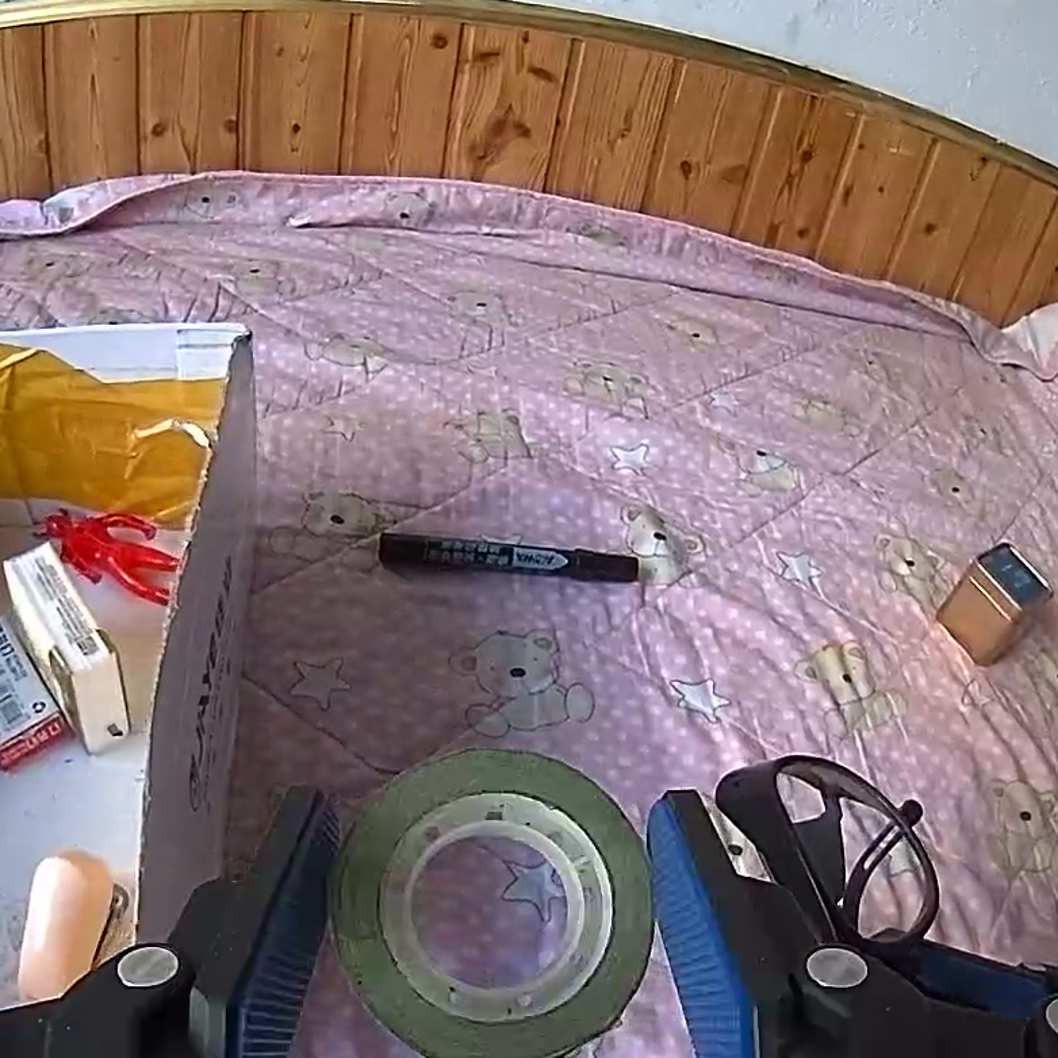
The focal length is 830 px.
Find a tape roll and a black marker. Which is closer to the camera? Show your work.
Tape roll: pixel (479, 796), depth ~ 11.8 cm
Black marker: pixel (397, 551), depth ~ 41.6 cm
Compare the depths: 11.8 < 41.6
Closer to the camera: tape roll
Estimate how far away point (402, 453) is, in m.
0.47
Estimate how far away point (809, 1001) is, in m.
0.07
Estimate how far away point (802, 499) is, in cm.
51.1
